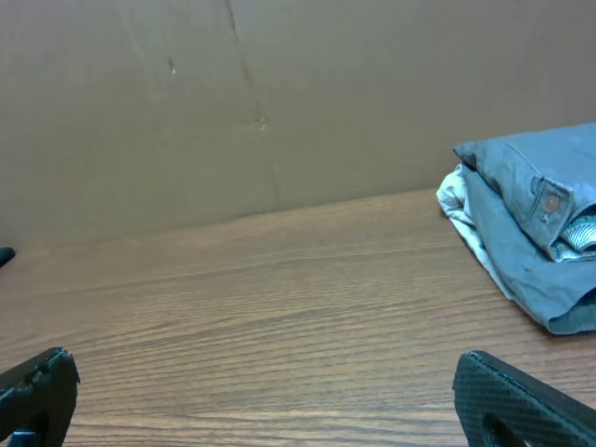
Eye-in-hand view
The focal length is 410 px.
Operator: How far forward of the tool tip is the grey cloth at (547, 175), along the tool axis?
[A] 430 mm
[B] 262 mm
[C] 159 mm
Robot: [B] 262 mm
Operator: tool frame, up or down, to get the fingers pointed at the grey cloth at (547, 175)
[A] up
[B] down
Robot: [B] down
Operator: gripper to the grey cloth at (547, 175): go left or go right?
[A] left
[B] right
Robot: [B] right
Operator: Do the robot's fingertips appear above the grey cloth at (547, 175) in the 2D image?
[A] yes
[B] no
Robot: [B] no
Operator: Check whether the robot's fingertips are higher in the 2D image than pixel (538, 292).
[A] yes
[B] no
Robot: [B] no
